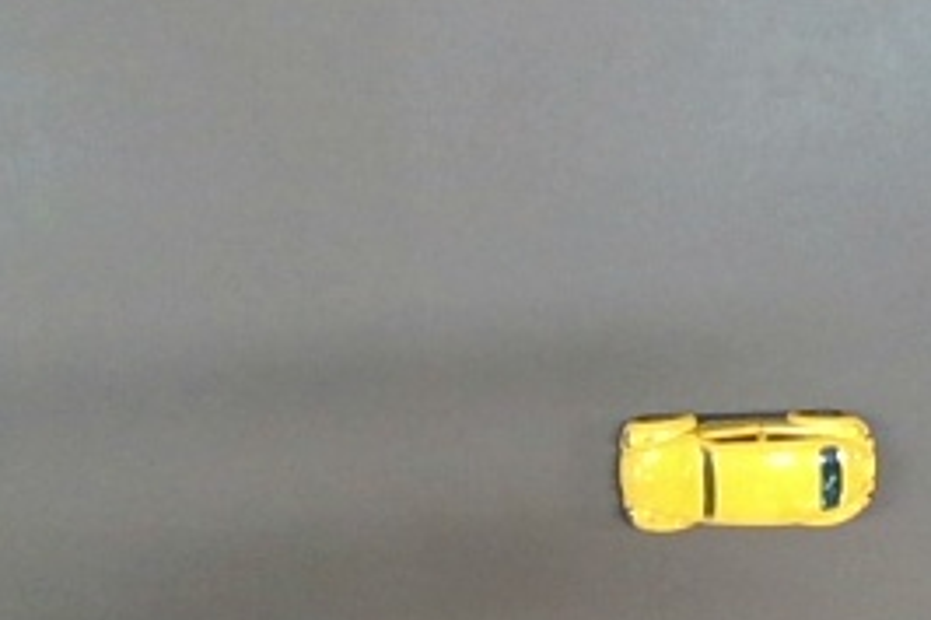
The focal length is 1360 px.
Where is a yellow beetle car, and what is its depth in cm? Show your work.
Location: (691, 467)
Edges: (620, 473), (876, 467)
Apparent span = √((876 - 620)² + (473 - 467)²) = 256 px
True span ≈ 10.6 cm
Distance = focal length · true span / apparent span = 1360 · 10.6 / 256 = 56.3 cm
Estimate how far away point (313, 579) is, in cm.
60.9
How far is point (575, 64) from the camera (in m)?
0.571
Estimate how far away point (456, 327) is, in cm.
58.9
